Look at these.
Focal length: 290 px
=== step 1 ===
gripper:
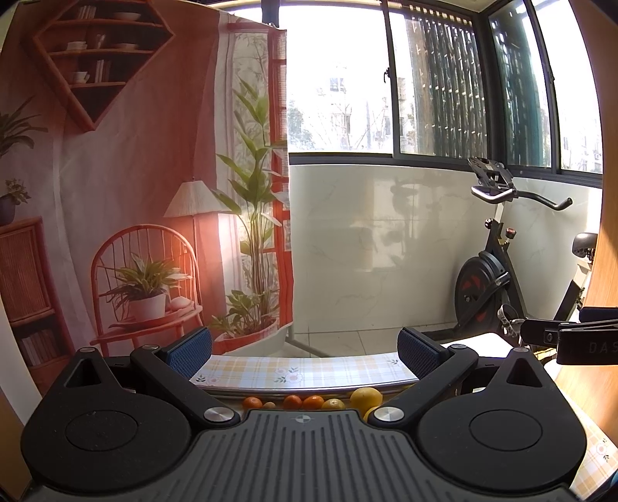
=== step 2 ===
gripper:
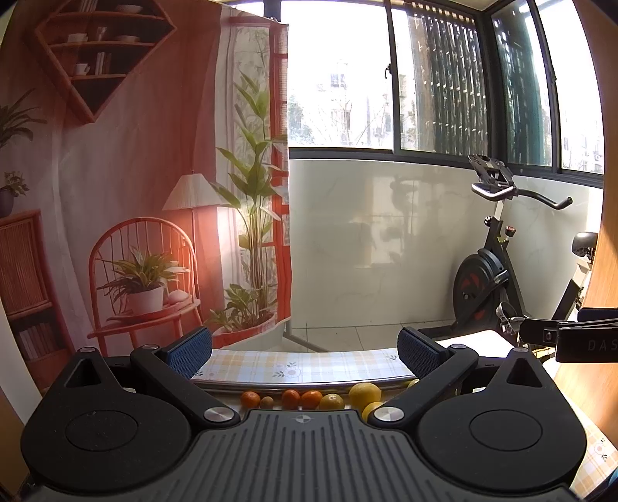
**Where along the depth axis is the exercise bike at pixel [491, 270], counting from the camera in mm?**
1204 mm

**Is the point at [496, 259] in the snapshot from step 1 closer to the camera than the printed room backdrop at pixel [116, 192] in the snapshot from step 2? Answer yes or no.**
No

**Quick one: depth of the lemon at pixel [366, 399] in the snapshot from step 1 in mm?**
478 mm

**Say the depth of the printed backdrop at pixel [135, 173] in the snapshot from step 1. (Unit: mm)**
799 mm

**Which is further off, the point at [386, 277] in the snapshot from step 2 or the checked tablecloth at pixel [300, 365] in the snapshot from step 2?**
The point at [386, 277] in the snapshot from step 2

